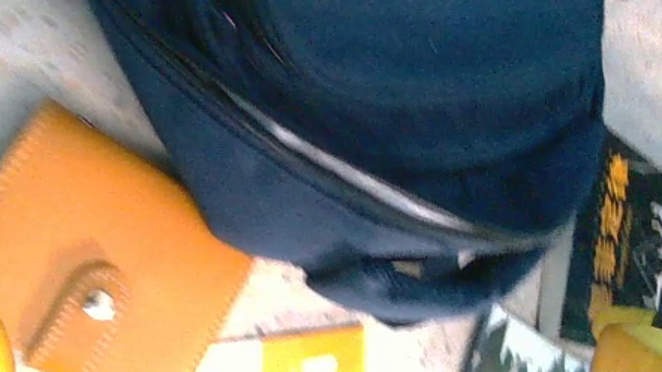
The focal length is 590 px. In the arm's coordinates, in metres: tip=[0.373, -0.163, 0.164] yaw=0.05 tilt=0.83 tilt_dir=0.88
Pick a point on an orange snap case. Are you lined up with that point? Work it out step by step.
Orange snap case: at (75, 252)
Where the gripper would land if it went straight down: (73, 271)
Gap right in the picture ≈ 0.000 m
Gap up in the picture ≈ 0.006 m
Picture right, in the arm's axes = (cos(yaw), sin(yaw)) = (cos(0.05), sin(0.05)) = (0.999, 0.050)
Picture up, in the arm's axes = (-sin(yaw), cos(yaw)) = (-0.050, 0.999)
Move = gap right · picture right + gap up · picture up = 0.000 · (0.999, 0.050) + 0.006 · (-0.050, 0.999) = (0.000, 0.006) m
New position = tip + move = (0.373, -0.163) + (0.000, 0.006) = (0.373, -0.157) m
Distance to move = √(0.000² + 0.006²) = 0.006 m
Lined up (within 0.02 m)? 0.006 < 0.02, so yes
